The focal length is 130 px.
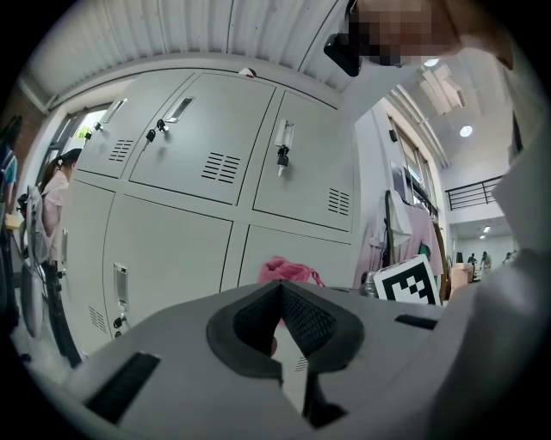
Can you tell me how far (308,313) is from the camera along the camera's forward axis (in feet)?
0.235

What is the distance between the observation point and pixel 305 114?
332 millimetres

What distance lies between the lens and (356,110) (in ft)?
3.060

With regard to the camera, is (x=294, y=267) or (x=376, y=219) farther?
(x=376, y=219)

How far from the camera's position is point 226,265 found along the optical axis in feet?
0.740

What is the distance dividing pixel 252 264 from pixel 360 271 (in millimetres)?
919

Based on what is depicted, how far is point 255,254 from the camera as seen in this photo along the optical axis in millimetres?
244

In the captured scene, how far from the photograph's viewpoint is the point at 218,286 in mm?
215

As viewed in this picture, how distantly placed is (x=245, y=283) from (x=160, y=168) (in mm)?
296

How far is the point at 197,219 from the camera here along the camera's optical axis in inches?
8.72

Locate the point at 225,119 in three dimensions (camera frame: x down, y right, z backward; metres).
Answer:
(-0.243, -0.127, -0.261)

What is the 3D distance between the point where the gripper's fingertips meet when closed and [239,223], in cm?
16.2

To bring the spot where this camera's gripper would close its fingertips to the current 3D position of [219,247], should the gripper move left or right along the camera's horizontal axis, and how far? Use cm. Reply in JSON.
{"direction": "left", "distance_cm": 11.7}

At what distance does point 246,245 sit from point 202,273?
100mm

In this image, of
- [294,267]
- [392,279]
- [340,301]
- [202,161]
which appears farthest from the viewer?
[202,161]

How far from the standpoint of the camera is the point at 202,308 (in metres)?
0.062

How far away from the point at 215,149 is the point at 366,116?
2072mm

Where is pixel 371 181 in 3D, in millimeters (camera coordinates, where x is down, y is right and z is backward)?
(-341, 890, -1054)

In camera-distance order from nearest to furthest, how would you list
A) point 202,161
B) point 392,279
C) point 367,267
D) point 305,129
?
1. point 392,279
2. point 202,161
3. point 305,129
4. point 367,267

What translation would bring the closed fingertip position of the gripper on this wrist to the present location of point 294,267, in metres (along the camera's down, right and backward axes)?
(0.024, 0.017, -0.080)

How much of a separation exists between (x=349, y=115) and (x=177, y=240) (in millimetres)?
1638

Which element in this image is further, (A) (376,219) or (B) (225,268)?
(A) (376,219)

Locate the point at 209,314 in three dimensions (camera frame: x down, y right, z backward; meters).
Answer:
(0.054, -0.038, -0.057)

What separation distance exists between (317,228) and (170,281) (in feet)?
1.061

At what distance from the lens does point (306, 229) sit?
0.280 meters

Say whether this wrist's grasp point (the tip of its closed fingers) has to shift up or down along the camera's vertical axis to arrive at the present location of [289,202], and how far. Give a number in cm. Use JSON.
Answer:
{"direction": "up", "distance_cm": 8.6}

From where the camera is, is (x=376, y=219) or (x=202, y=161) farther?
(x=376, y=219)
